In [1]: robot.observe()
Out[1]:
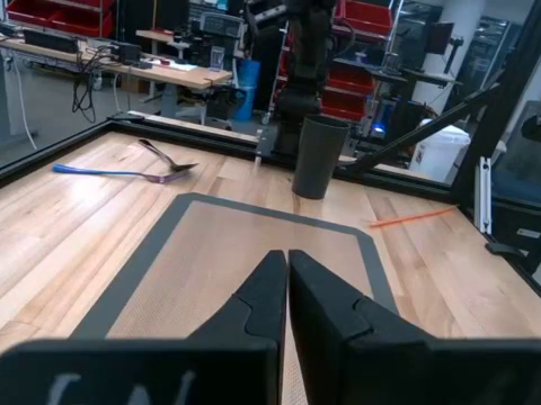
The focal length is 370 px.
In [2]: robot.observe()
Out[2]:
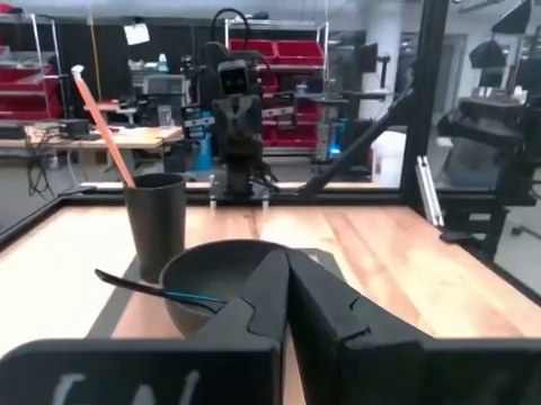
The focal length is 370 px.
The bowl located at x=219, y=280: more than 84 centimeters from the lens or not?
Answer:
Nope
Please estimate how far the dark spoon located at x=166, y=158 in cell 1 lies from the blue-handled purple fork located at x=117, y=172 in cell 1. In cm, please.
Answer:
11.0 centimeters
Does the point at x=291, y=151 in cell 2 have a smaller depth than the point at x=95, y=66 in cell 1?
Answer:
Nope
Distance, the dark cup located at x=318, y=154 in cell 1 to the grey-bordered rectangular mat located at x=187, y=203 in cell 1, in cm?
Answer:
22.8 centimeters
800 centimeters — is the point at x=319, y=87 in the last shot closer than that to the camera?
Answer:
Yep
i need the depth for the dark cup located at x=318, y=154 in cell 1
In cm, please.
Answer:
60.5 centimeters
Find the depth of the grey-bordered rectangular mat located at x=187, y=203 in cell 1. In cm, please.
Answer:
52.8 centimeters
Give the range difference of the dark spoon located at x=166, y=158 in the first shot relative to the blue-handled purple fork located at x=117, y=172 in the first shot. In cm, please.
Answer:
9.1 centimeters
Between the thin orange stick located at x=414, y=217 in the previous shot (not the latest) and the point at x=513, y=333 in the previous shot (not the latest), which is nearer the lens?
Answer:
The point at x=513, y=333 in the previous shot (not the latest)
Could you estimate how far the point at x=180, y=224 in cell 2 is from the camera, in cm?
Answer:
45.9 centimeters
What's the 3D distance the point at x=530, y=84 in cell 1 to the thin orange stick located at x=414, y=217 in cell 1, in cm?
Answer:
33.8 centimeters
